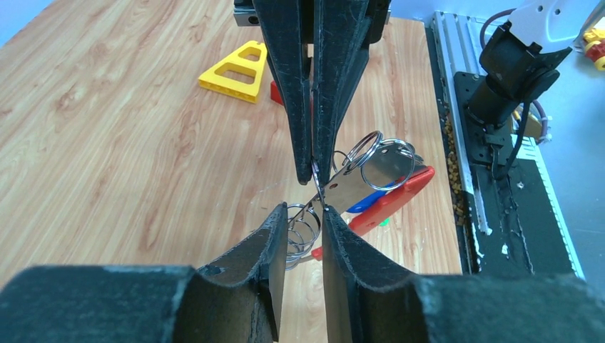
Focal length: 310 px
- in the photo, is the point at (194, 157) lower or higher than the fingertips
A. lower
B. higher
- B
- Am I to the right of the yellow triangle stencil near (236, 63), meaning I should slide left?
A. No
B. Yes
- B
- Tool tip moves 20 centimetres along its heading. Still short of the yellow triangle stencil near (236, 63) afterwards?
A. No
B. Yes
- B
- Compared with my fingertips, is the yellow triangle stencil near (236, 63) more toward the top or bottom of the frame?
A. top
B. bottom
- A
